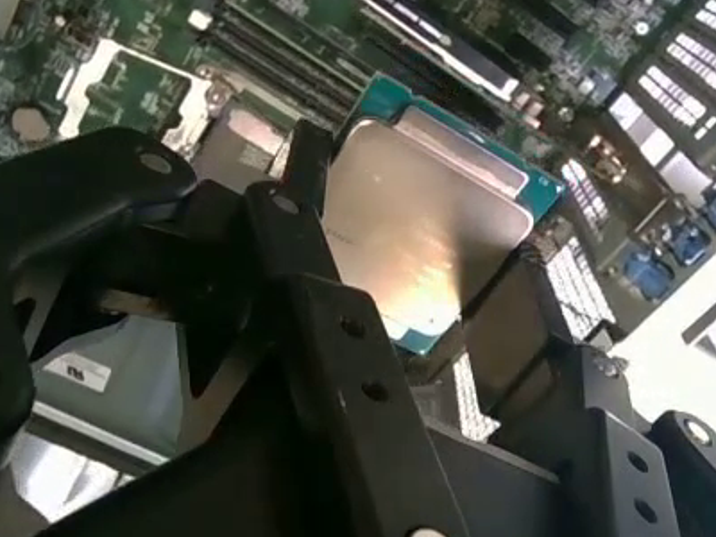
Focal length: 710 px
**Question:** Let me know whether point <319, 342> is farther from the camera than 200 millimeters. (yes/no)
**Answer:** no

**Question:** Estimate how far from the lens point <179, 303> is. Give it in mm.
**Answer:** 105

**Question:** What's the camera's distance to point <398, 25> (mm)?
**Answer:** 295

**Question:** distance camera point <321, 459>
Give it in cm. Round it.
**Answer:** 7

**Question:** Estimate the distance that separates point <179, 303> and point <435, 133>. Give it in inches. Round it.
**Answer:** 2

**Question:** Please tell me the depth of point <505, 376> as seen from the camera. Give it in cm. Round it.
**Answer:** 13

